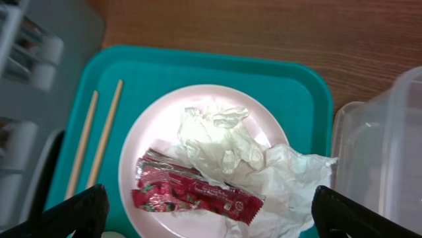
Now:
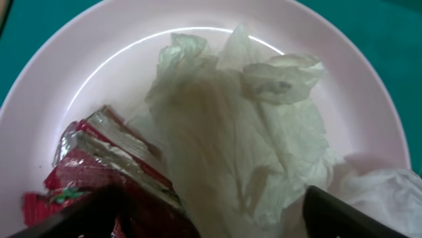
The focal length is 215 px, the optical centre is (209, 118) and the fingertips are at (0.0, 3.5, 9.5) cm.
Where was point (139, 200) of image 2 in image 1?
[176, 177]
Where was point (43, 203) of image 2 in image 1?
[139, 193]
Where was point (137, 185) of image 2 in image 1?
[173, 172]
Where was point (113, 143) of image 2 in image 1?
[158, 161]
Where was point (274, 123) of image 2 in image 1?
[228, 136]
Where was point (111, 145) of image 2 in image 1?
[158, 162]
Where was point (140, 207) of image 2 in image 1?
[177, 180]
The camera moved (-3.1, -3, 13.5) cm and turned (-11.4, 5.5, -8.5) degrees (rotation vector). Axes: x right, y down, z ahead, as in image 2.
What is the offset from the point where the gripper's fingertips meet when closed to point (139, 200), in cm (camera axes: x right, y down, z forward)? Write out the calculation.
In image 1: (176, 177)
Lens distortion: small
Without the rotation = (176, 177) rotated by (11.4, -5.5, 8.5) degrees = (151, 127)
Shift in y = 127 - 200 = -73 px
Pixels from centre = 127 - 118 = 9 px
Depth = (focal length · move down - pixels from centre · move ahead) / shift = (215 · (-3) - 9 · 13.5) / (-73) = (-645 - 121.5) / (-73) = -766.5 / (-73) = 10.5 cm
Right of the camera = (x - centre x) · depth / focal length = (139 - 209) · 10.5 / 215 = -3.4 cm
Down from the camera = (y - centre y) · depth / focal length = (200 - 118) · 10.5 / 215 = 4.0 cm
Offset = (right, down, depth) - fingertips = (-3.4, 4.0, 10.5) - (0.0, 3.5, 9.5) = (-3.4, 0.5, 1.0) cm
Between the fingers? maybe
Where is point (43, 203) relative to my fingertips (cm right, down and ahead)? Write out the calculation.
In image 1: (139, 193)
Lens distortion: small
Without the rotation = (139, 193) rotated by (11.4, -5.5, 8.5) degrees = (112, 137)
Shift in x = 112 - 43 = 69 px
Pixels from centre = 112 - 209 = -97 px
Depth = (focal length · move right - pixels from centre · move ahead) / shift = (215 · (-3.1) - (-97) · 13.5) / 69 = (-666.5 - (-1309.5)) / 69 = 643 / 69 = 9.3 cm
Right of the camera = (x - centre x) · depth / focal length = (43 - 209) · 9.3 / 215 = -7.2 cm
Down from the camera = (y - centre y) · depth / focal length = (203 - 118) · 9.3 / 215 = 3.7 cm
Offset = (right, down, depth) - fingertips = (-7.2, 3.7, 9.3) - (0.0, 3.5, 9.5) = (-7.2, 0.2, -0.2) cm
Between the fingers? no
